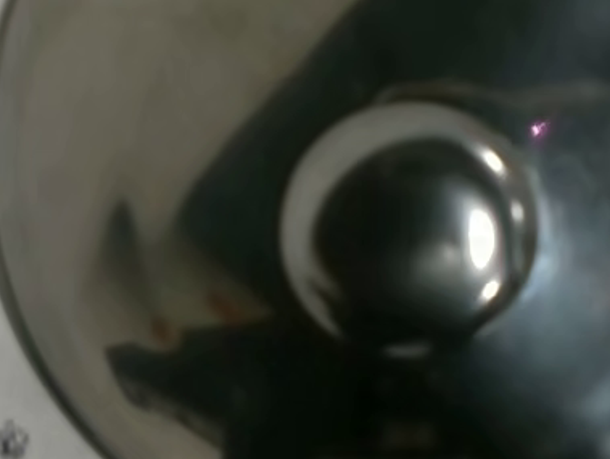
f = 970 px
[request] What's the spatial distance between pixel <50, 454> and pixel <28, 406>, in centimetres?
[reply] 1.4 cm
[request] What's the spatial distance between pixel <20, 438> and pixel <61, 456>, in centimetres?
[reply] 1.3 cm
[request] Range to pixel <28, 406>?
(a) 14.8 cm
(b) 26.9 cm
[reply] (b)
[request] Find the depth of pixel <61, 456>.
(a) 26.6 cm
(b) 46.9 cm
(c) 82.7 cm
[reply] (a)
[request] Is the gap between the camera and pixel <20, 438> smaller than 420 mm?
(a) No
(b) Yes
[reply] (b)
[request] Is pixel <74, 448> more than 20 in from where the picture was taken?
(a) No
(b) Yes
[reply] (a)
